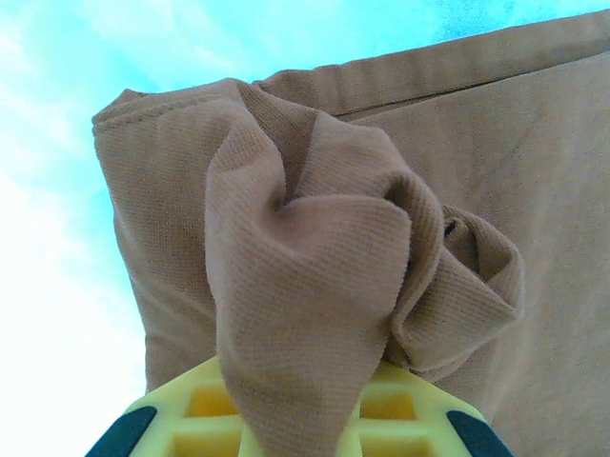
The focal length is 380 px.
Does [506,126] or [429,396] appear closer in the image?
[429,396]

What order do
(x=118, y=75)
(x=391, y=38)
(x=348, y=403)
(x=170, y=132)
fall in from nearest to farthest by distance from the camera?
(x=348, y=403), (x=170, y=132), (x=118, y=75), (x=391, y=38)

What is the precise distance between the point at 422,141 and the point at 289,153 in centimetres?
6.2

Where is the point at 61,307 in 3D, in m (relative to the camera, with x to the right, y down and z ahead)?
(-0.075, 0.024, 0.118)

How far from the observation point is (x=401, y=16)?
0.469 feet

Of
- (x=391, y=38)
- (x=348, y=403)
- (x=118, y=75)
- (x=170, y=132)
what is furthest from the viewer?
(x=391, y=38)

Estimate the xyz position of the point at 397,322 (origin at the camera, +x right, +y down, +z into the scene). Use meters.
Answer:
(0.017, 0.016, 0.066)

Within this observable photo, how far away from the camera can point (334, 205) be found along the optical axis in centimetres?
6.1

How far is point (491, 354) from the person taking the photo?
0.500 ft

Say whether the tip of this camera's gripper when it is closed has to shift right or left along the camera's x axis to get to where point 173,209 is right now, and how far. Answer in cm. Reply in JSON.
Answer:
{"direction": "left", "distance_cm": 3.1}

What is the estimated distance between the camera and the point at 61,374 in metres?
0.12

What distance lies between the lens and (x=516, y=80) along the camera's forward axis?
0.15 m

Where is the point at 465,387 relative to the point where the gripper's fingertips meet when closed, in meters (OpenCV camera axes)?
(0.065, 0.027, 0.052)

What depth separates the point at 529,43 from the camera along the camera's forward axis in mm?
150

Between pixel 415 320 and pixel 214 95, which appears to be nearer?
pixel 415 320

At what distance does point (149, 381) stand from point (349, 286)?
0.10 m

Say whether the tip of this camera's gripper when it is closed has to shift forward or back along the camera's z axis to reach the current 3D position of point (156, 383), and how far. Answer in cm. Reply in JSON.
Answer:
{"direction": "forward", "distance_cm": 2.9}

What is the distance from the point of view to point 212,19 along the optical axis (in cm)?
12.2

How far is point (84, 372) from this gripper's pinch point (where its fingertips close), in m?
0.08

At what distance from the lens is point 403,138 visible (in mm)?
139

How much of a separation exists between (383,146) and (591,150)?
145 mm

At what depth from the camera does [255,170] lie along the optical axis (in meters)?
0.07

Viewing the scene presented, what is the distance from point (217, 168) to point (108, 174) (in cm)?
4.0

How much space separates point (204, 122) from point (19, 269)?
3.06 inches

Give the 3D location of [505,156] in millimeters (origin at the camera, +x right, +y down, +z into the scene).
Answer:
(84, -30, 150)

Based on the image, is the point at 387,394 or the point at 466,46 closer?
the point at 387,394
